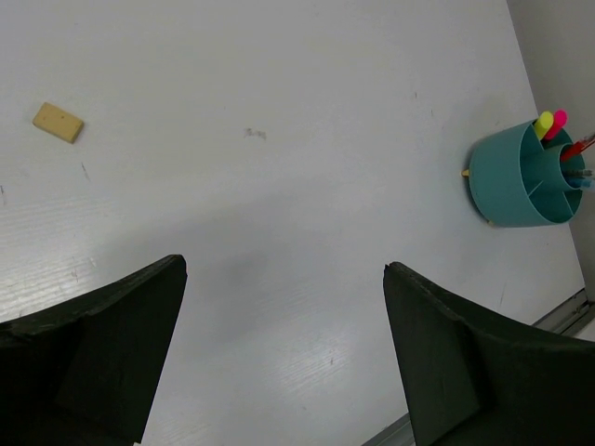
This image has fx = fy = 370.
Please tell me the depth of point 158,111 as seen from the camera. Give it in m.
Approx. 0.365 metres.
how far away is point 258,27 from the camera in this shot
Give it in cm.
Approx. 42.4 centimetres.
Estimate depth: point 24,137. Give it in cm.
Approx. 31.3 centimetres.
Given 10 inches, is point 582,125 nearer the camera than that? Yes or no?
No.
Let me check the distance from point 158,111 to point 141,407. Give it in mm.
Approx. 319 millimetres.
